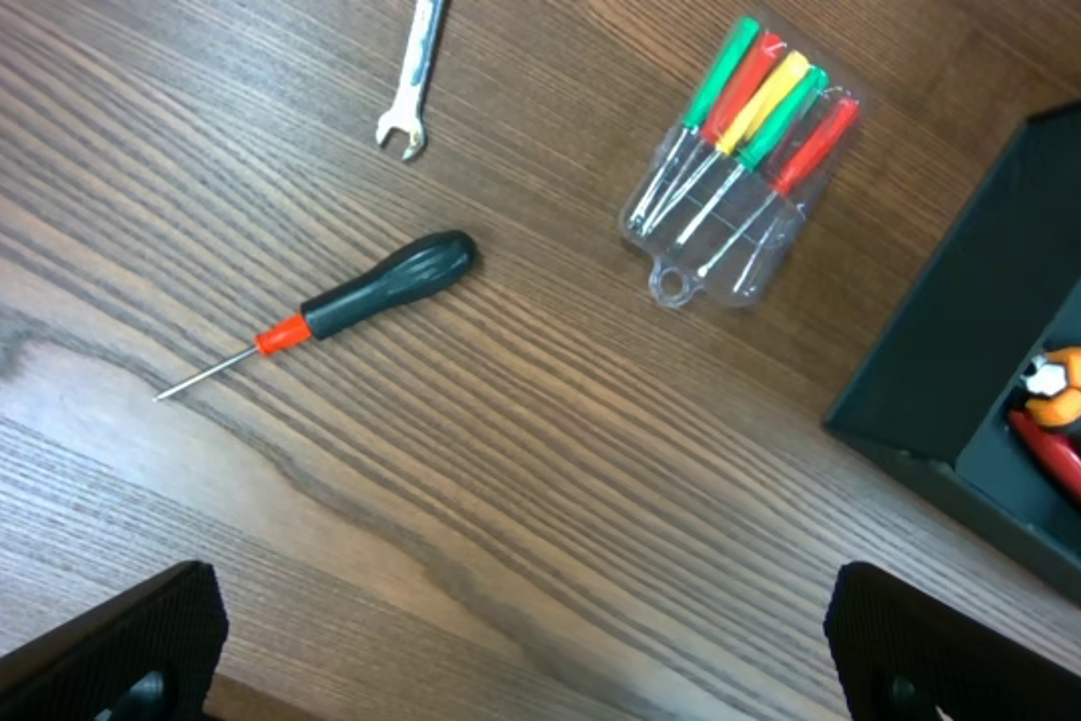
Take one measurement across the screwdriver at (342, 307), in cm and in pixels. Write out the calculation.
Real size ≈ 14.9 cm
Endpoints: (159, 399), (473, 243)
Size in pixels = √((473 − 159)² + (399 − 243)²) = 351 px
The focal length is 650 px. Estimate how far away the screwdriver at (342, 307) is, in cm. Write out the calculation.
Distance = focal length × real size ÷ size in pixels = 650 × 14.9 ÷ 351 = 27.6 cm
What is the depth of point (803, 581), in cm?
32.3
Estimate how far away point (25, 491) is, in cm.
27.3
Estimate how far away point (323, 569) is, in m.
0.292
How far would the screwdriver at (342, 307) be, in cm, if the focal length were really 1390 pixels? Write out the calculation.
Distance = focal length × real size ÷ size in pixels = 1390 × 14.9 ÷ 351 = 59.0 cm
